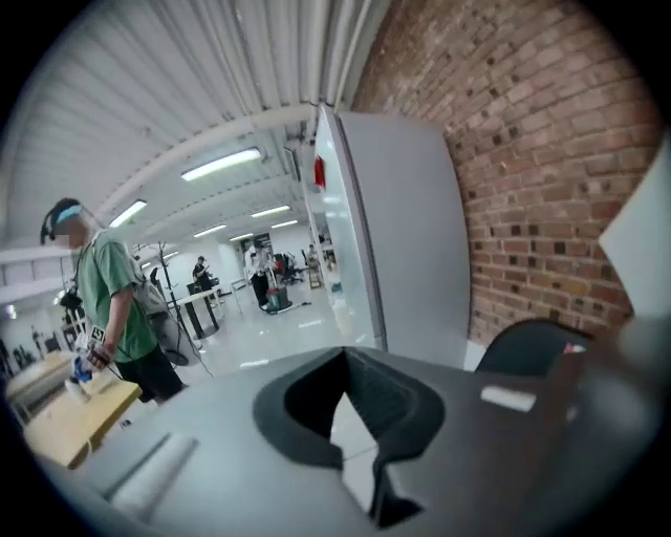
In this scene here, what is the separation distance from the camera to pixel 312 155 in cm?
223.4

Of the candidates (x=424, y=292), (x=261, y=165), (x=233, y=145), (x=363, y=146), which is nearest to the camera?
(x=363, y=146)

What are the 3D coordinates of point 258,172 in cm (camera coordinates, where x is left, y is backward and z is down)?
(170.4, -281.9, -200.3)

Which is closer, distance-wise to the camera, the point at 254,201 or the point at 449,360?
the point at 449,360

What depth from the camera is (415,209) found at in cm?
53.4

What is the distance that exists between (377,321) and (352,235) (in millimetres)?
318

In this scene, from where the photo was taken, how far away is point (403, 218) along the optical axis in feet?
1.734

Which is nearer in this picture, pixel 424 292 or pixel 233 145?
pixel 424 292

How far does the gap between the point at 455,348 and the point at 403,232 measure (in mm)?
680

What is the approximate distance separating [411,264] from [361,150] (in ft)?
1.472

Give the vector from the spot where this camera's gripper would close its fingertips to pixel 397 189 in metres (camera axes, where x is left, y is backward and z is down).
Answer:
(-0.201, -0.403, -0.334)

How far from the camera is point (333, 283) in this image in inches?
79.85

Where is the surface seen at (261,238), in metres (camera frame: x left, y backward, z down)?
(2.046, -3.871, -0.763)

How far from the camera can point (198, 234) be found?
130.32 inches

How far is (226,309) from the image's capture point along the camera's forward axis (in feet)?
10.969

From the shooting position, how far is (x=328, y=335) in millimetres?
1901

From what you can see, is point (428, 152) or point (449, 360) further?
point (449, 360)

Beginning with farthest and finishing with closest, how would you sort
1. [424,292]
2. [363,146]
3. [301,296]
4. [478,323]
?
1. [301,296]
2. [478,323]
3. [424,292]
4. [363,146]

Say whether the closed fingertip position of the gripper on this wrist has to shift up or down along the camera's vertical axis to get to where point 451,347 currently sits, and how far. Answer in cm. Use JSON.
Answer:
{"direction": "down", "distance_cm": 35.4}

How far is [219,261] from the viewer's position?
3.564 meters

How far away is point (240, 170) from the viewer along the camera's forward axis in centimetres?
249.8

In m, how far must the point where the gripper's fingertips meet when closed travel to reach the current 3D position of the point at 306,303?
3.190

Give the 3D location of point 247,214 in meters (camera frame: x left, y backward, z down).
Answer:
(2.397, -3.691, -1.394)

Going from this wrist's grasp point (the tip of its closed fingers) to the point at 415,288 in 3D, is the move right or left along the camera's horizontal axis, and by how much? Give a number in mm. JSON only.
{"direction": "right", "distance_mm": 284}

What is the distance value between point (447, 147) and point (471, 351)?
3.531ft

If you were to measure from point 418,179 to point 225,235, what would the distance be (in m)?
4.498

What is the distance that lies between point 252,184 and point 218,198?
3.179 ft
